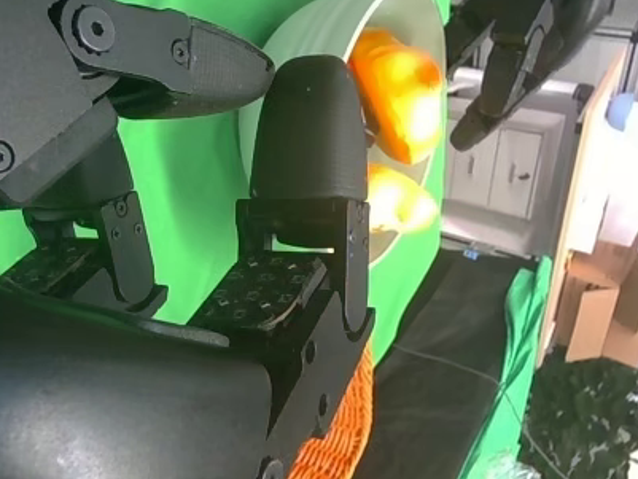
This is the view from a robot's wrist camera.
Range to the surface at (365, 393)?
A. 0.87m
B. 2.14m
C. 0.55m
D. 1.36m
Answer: C. 0.55m
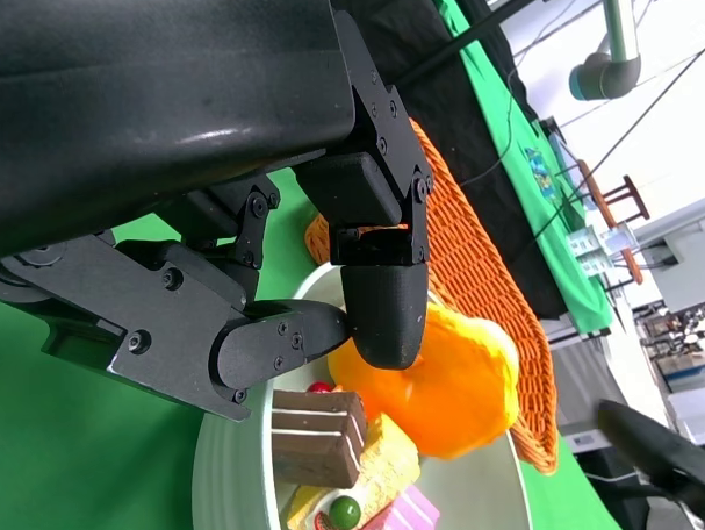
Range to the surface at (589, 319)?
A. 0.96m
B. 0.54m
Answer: A. 0.96m
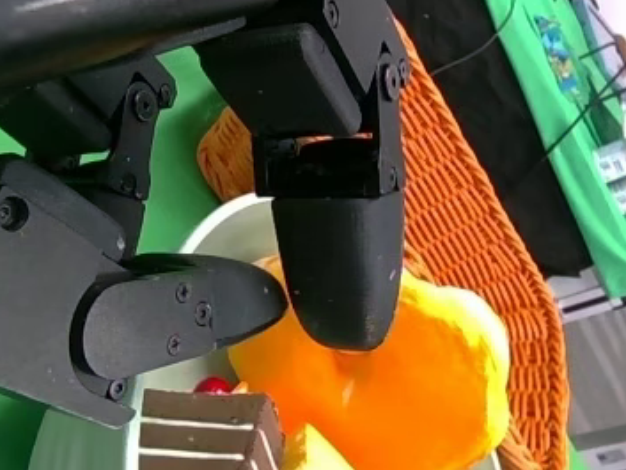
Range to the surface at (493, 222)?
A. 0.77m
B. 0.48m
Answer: B. 0.48m
